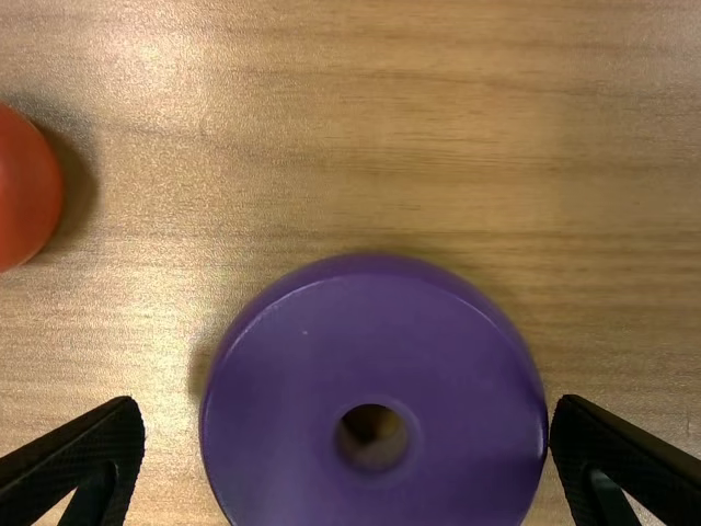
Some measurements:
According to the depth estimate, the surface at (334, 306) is 8.7 cm from the camera.
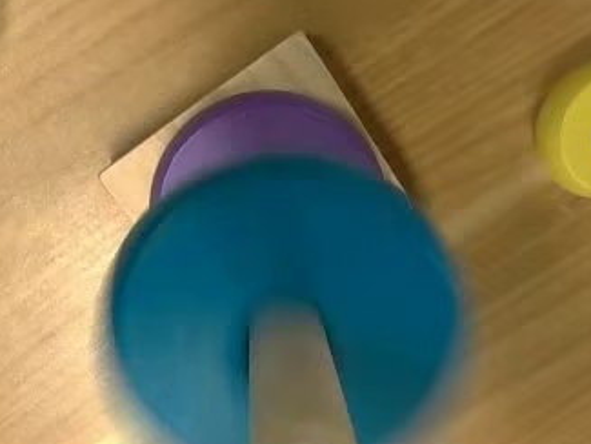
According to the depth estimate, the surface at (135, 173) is 24.1 cm from the camera.
